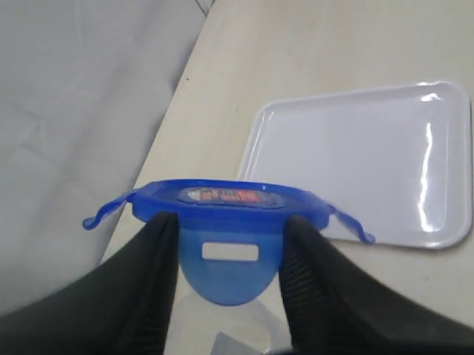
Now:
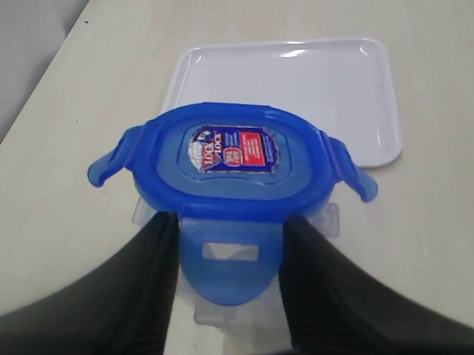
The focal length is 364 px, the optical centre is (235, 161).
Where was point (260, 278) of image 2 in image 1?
moved
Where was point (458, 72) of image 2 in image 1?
out of view
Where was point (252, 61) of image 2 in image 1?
[321, 113]
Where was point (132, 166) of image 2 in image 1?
moved
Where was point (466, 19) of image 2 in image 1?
out of view
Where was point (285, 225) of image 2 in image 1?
on the gripper
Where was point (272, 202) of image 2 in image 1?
moved
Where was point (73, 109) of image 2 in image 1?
[175, 168]
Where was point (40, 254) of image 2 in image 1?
hidden
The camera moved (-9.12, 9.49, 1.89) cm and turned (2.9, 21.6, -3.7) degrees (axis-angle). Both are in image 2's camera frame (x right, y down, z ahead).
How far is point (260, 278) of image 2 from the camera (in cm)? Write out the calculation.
In image 1: it moved, so can't triangulate
Estimated depth ≈ 11.6 cm
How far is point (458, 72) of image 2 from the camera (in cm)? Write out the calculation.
In image 1: out of view, so can't triangulate
Estimated depth ≈ 39.7 cm
